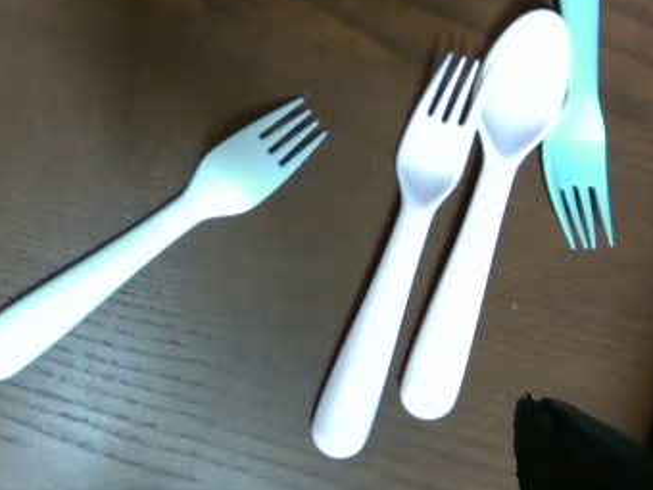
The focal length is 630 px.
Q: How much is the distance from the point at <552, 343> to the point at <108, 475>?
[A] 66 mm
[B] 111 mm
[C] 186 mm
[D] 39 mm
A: C
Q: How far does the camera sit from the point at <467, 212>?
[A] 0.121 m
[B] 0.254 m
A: B
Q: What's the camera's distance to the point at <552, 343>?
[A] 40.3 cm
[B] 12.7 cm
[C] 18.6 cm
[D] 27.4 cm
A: D
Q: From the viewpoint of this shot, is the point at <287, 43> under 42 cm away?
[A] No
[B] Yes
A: B
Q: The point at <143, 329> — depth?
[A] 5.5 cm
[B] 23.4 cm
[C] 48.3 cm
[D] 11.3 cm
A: B
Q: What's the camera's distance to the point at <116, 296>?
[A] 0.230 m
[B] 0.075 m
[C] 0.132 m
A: A
